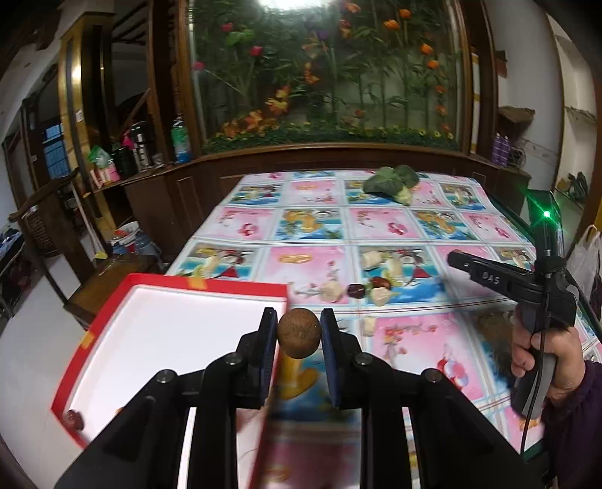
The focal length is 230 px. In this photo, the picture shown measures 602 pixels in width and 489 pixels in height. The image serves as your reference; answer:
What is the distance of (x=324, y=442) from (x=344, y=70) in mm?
1541

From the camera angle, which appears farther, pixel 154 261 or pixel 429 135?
pixel 429 135

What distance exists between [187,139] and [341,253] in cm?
138.1

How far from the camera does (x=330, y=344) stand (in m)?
0.089

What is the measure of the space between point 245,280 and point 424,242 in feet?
1.037

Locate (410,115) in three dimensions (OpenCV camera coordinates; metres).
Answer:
(0.712, -0.886, 1.162)

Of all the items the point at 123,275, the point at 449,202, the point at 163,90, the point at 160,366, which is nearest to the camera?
the point at 160,366

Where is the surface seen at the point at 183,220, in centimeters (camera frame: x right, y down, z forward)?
(-80.6, -23.4, 146.4)

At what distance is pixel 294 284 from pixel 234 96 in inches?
54.27

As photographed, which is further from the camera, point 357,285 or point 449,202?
point 449,202

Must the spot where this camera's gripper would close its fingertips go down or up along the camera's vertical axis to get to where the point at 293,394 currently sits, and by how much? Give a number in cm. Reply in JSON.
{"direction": "down", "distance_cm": 10.0}

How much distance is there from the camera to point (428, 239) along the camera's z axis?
1.268 ft

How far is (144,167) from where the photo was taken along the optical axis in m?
1.392

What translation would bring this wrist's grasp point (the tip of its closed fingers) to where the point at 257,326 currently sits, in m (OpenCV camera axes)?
(-0.047, 0.047, 0.123)

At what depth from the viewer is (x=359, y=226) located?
440mm

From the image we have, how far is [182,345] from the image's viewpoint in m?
0.229

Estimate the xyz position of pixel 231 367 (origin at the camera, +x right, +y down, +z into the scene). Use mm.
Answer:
(-24, 40, 73)

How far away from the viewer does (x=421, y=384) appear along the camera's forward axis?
0.063 meters

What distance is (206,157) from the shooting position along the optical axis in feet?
4.298

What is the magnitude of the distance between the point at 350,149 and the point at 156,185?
1242 millimetres

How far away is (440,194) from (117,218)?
2.292m

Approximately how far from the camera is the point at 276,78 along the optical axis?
1.076 meters

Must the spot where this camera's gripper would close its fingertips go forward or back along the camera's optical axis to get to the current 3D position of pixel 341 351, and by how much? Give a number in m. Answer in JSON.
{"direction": "back", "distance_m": 0.047}

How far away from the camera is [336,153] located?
4.112ft

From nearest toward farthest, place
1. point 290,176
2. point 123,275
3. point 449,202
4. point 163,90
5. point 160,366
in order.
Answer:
point 160,366 < point 449,202 < point 290,176 < point 123,275 < point 163,90

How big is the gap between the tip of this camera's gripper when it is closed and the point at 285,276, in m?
0.210
